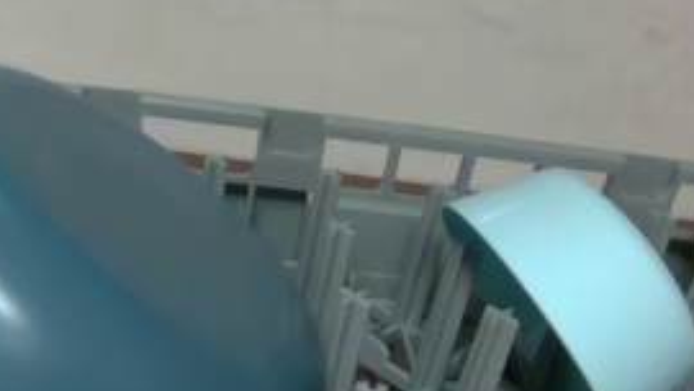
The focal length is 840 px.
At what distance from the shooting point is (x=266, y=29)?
0.560m

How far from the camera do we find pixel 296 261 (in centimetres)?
43.9

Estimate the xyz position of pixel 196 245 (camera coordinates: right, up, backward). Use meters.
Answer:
(-0.050, -0.017, -0.274)

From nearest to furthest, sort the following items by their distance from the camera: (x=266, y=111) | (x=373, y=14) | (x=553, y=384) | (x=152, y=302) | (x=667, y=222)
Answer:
(x=152, y=302), (x=553, y=384), (x=266, y=111), (x=667, y=222), (x=373, y=14)

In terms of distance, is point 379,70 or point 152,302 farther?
point 379,70

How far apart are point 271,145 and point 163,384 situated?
21.6 cm

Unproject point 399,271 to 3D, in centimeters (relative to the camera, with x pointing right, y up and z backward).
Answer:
(2.6, -4.0, -44.7)

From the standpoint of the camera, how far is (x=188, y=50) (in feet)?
1.840

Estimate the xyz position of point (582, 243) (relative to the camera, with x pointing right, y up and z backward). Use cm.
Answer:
(8.3, -1.8, -31.7)

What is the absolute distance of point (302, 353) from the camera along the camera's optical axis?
28.1 centimetres

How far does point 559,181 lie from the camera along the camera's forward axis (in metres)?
0.346

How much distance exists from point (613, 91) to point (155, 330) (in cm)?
46.2

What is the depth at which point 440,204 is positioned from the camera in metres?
0.426

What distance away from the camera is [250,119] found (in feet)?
1.336

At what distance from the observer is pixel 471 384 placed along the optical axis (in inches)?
12.51

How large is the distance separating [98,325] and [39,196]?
4.2cm

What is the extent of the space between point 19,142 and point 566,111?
44.7cm

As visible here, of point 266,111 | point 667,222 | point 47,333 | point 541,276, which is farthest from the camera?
point 667,222

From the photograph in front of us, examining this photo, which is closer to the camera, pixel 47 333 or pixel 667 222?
pixel 47 333

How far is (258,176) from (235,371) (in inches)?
7.53

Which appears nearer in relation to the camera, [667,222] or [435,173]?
[667,222]

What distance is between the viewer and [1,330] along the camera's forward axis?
0.190 m

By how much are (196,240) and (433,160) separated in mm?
337
